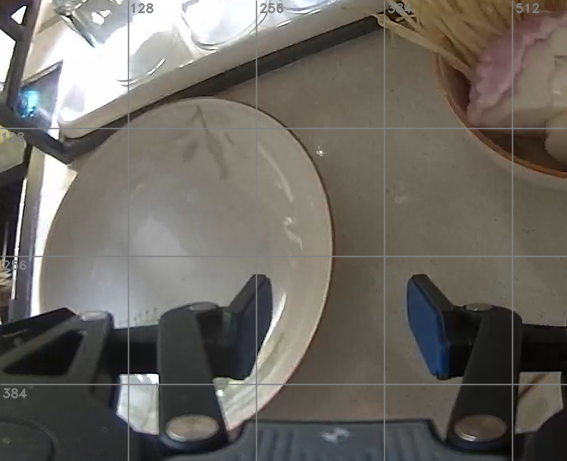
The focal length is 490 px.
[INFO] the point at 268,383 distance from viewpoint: 20.7 cm.
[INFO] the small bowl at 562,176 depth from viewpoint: 14.7 cm.
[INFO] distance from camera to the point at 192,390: 6.9 cm.
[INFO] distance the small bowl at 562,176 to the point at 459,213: 8.2 cm.
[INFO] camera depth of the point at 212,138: 27.9 cm.
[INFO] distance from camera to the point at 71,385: 6.7 cm.
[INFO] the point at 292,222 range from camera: 24.3 cm.
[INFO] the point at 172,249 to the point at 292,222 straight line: 8.4 cm.
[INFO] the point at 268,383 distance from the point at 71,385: 14.9 cm.
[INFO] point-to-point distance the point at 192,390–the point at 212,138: 22.6 cm.
